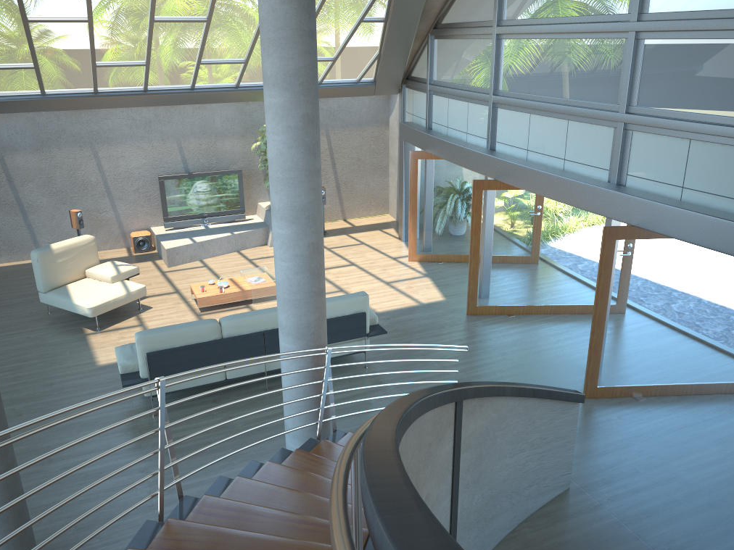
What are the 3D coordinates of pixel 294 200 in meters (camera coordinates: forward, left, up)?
(4.55, 0.52, 0.53)

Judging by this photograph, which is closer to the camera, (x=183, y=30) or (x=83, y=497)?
(x=83, y=497)

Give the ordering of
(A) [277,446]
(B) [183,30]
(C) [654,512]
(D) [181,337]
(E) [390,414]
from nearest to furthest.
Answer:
(E) [390,414]
(C) [654,512]
(A) [277,446]
(D) [181,337]
(B) [183,30]

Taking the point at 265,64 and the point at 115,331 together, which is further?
the point at 115,331

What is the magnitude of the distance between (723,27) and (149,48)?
737 cm

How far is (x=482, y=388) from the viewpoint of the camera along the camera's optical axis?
13.5 feet

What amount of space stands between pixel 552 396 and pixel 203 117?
31.1 feet

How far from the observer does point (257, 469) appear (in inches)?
166

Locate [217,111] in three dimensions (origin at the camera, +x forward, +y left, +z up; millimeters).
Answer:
(12377, 2882, 3154)

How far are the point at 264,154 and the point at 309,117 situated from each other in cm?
825

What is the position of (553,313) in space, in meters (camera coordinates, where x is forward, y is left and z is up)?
(9.29, -2.70, -0.56)

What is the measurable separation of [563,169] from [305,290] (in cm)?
425

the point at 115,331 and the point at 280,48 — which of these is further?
the point at 115,331

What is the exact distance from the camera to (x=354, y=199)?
46.5 feet

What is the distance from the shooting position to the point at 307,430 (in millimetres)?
5212

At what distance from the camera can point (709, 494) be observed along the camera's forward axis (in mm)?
5614

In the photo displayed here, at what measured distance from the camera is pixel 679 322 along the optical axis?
6858 mm

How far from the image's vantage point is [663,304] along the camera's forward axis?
677cm

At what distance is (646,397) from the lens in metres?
7.13

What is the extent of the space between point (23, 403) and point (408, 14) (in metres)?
7.47

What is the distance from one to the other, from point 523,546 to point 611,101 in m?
4.56

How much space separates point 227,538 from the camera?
310 cm

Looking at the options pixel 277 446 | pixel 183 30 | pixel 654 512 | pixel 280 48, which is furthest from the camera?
pixel 183 30
